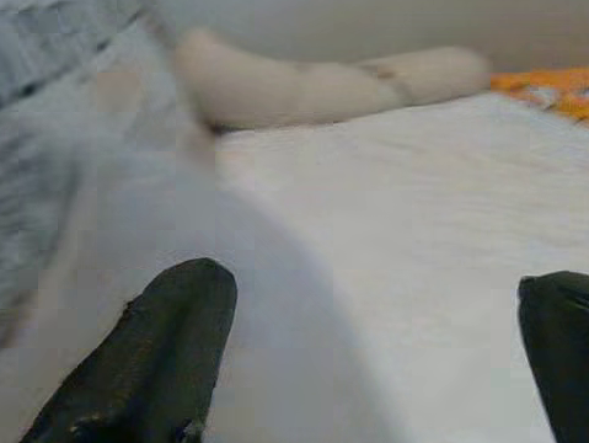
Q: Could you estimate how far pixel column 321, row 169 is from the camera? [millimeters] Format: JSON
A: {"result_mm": 860}
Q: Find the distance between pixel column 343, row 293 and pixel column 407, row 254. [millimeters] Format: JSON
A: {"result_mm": 108}
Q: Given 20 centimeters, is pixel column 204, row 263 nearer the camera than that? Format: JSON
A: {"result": true}
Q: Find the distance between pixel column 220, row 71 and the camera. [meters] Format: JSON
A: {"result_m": 0.987}
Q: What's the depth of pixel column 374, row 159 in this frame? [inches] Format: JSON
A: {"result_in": 34.3}
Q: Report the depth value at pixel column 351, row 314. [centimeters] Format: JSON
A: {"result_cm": 50.7}
